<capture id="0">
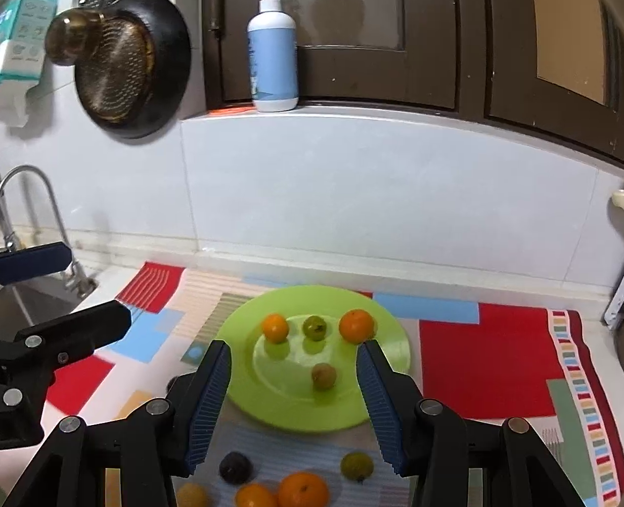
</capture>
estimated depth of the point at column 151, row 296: 42.2 cm.
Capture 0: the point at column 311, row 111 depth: 35.6 cm.
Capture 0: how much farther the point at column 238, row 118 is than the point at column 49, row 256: 22.1 cm.
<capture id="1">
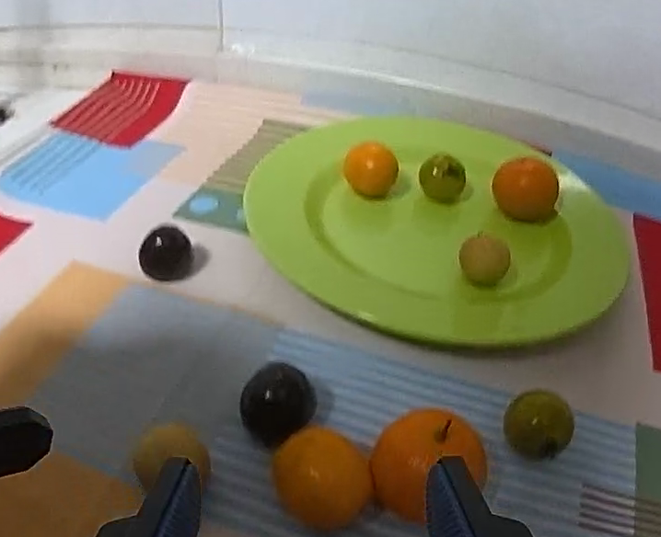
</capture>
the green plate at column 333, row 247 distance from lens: 29.3 cm.
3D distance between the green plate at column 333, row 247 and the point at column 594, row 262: 14.2 cm.
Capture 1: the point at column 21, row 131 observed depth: 42.1 cm.
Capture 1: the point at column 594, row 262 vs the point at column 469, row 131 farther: The point at column 469, row 131.
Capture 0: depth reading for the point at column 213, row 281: 44.2 cm.
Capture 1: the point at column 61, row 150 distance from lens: 37.6 cm.
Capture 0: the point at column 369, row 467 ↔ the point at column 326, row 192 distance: 30.8 cm.
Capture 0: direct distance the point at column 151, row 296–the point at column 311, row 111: 34.5 cm.
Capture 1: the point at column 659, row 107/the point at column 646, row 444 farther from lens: The point at column 659, row 107.
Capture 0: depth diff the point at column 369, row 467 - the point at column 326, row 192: -17.9 cm.
